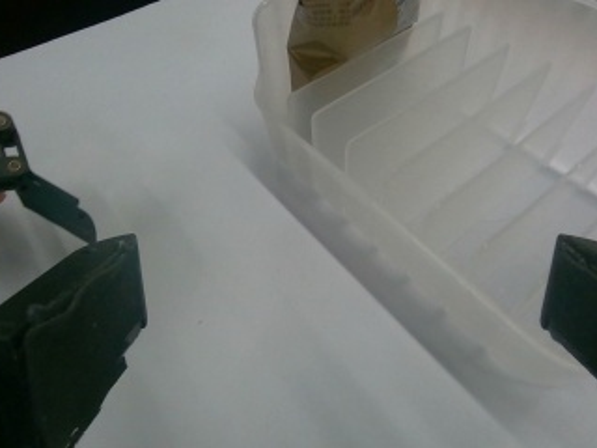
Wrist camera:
Input: Distance, the spot at <221, 103> to the spot at <213, 55> in inches? Reply in plain English.
Output: About 2.7 inches apart.
Input: is the spot at <319, 73> further away than 10 inches from cam
Return a boolean.
Output: False
Input: So how far away from us is the spot at <221, 103> in this picture in inches? Reply in plain English.
Output: Approximately 12.5 inches.
Input: How far away does the spot at <185, 238> sit from the point where this was shot in inches? Reply in plain English.
Output: It's roughly 9.8 inches from the lens.
Input: How far back from the lens is the spot at <191, 252> in inches? Reply in plain English.
Output: I'd say 9.5 inches.
Input: Figure out whether the spot at <213, 55> or the spot at <28, 219> is nearer the camera. Reply in plain English.
Output: The spot at <28, 219> is closer.
Input: Give me the depth of the spot at <258, 323>. Measure in inches. Reply in plain English.
Output: I'd estimate 8.4 inches.
Input: Estimate the true distance between the spot at <258, 323> and the spot at <191, 252>. Measure in inches. Reply in plain English.
Output: That's roughly 2.4 inches.
